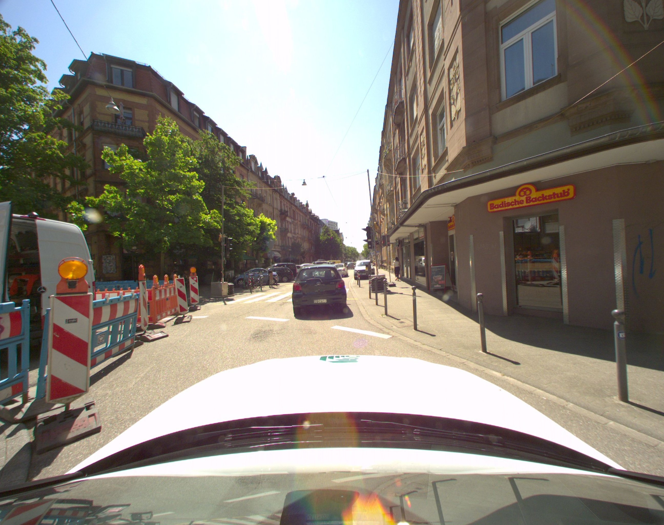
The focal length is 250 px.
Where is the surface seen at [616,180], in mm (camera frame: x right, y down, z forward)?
(5454, -1549, 4842)

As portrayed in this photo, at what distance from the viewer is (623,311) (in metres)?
4.85

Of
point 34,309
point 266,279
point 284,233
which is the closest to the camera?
point 34,309

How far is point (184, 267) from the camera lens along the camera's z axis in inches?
951

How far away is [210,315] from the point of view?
321 inches

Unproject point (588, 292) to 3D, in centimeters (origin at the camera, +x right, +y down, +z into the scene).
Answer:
(494, 62, 487)

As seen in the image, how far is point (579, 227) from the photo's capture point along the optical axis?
4.97 m

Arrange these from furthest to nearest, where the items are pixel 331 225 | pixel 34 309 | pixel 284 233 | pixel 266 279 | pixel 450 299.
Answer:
pixel 284 233 > pixel 331 225 > pixel 266 279 > pixel 450 299 > pixel 34 309

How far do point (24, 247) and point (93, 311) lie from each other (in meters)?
2.45

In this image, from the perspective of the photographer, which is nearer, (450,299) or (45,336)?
(45,336)

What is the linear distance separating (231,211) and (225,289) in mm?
10011

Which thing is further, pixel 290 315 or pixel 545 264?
pixel 290 315

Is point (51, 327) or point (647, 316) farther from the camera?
point (647, 316)

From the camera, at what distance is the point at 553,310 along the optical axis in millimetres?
5340

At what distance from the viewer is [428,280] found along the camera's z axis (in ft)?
33.2

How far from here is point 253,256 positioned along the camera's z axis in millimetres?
33112

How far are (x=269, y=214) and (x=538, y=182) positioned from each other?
153 ft

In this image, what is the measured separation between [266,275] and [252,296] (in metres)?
5.87

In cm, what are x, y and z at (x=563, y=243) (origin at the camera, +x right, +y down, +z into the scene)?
(473, -36, 517)

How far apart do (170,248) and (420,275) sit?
646 inches

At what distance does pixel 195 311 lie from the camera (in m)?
9.38

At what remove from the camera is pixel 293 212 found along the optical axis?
6624 centimetres

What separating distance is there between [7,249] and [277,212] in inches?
1998
